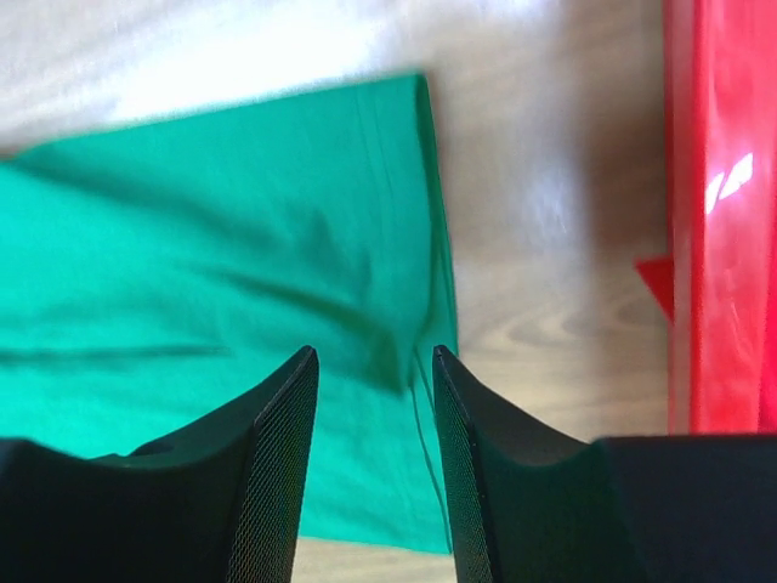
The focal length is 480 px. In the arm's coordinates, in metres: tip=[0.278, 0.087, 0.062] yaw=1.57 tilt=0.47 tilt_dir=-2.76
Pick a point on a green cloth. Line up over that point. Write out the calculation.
Green cloth: at (176, 252)
Going straight down, the gripper lands at: (398, 292)
Error right in the picture ≈ -0.095 m
Error up in the picture ≈ 0.012 m
Picture right, in the arm's axes = (cos(yaw), sin(yaw)) = (cos(1.57), sin(1.57)) = (0.001, 1.000)
Picture up, in the arm's axes = (-sin(yaw), cos(yaw)) = (-1.000, 0.001)
Move = error right × picture right + error up × picture up = -0.095 × (0.001, 1.000) + 0.012 × (-1.000, 0.001) = (-0.012, -0.095) m
New position = tip + move = (0.278, 0.087) + (-0.012, -0.095) = (0.266, -0.008) m
Distance to move = √((-0.012)² + (-0.095)²) = 0.096 m
Already lined up (within 0.02 m)? 0.096 ≥ 0.02, so no
